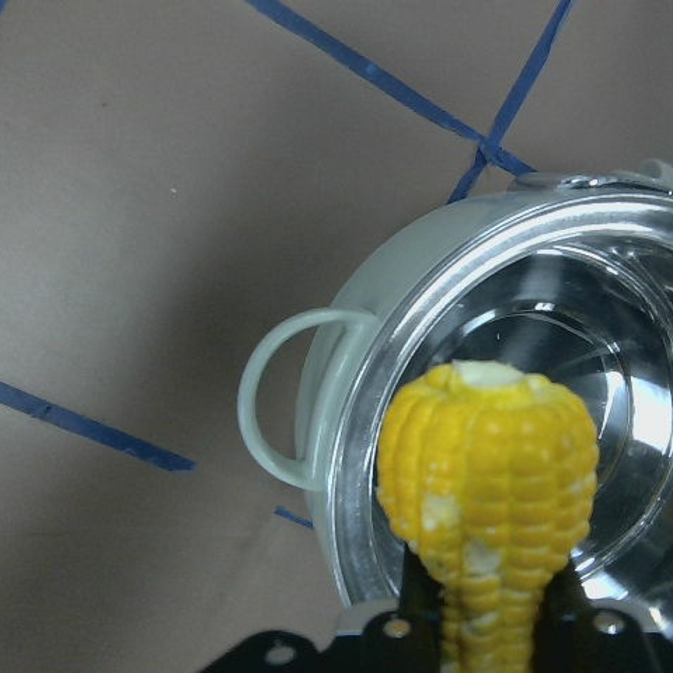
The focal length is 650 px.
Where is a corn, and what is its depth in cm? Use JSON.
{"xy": [488, 454], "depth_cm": 12.4}
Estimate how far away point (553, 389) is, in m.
0.14
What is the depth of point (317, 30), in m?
0.34
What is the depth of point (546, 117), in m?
0.38
